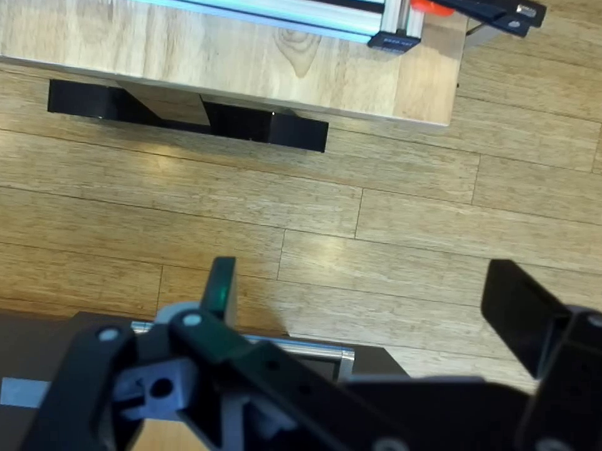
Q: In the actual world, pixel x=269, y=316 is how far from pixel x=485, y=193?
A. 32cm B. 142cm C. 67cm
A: C
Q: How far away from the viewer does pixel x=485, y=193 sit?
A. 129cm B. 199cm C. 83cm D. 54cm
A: A
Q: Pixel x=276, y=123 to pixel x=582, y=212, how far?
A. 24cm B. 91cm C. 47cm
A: B
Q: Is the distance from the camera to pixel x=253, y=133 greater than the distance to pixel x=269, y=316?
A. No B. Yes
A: A
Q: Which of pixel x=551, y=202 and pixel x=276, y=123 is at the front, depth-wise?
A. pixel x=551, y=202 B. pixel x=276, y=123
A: B
